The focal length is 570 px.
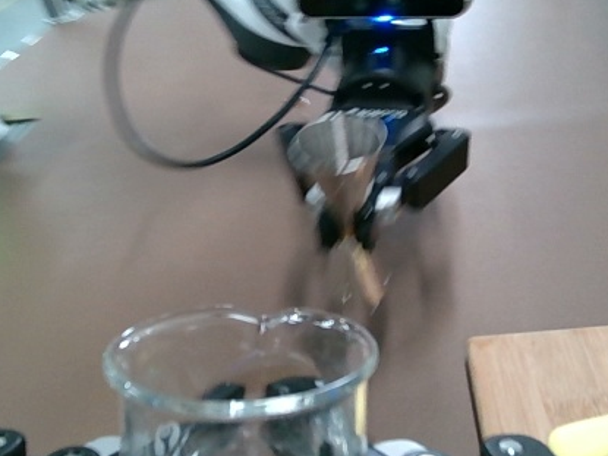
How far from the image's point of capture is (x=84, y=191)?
662 mm

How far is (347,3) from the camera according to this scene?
335 millimetres

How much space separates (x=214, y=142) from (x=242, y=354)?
54.5cm

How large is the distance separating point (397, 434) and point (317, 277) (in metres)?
0.15

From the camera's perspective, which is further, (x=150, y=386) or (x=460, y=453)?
(x=460, y=453)

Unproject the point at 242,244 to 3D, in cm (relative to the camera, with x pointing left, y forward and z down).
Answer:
(5.7, 52.2, 1.4)

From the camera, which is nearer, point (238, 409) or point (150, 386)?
point (238, 409)

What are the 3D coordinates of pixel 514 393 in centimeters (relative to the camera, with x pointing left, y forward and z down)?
(-12.2, 33.0, 9.5)

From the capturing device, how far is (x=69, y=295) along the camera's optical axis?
1.692 ft

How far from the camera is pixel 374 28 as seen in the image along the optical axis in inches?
13.68

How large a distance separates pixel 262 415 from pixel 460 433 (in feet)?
0.85

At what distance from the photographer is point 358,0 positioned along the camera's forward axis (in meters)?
0.33

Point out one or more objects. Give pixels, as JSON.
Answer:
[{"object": "beaker", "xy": [239, 428]}]

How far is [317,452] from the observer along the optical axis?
11.6 cm

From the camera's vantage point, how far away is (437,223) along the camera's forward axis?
19.23 inches

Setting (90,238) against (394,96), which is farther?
(90,238)

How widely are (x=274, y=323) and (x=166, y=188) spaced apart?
0.48m

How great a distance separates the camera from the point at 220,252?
518 millimetres
